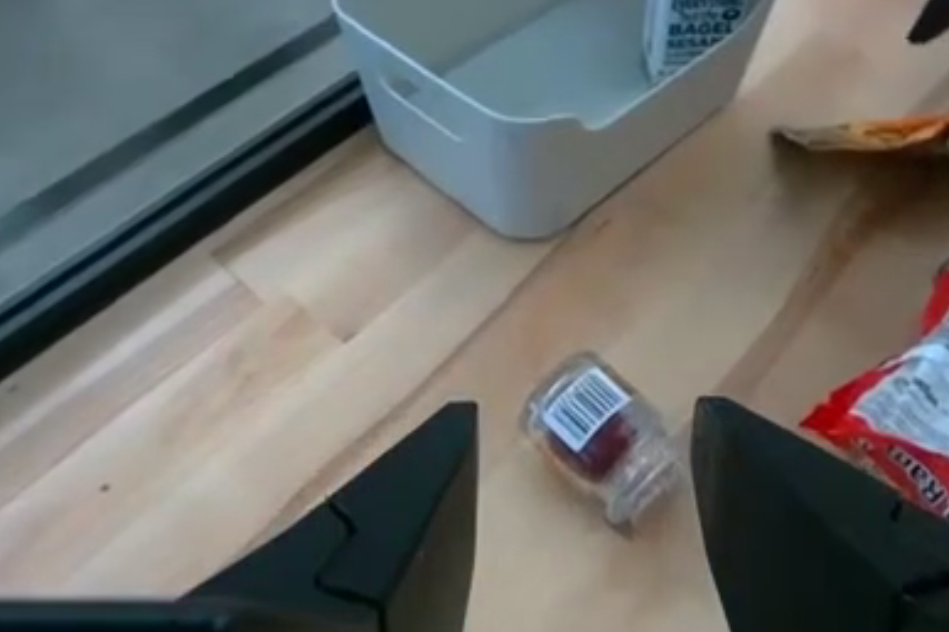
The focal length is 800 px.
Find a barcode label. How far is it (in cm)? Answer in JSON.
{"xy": [593, 397], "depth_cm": 28.1}
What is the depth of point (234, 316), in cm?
35.5
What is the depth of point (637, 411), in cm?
28.2
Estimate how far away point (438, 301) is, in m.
0.358
